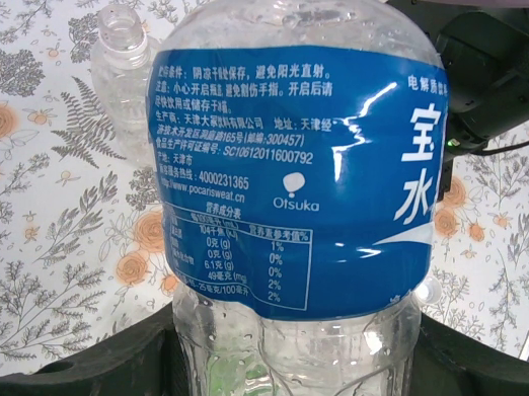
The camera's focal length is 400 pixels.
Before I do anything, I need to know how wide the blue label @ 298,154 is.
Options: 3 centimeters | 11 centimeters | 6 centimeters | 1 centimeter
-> 6 centimeters
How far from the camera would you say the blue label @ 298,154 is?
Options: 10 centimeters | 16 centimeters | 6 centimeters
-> 6 centimeters
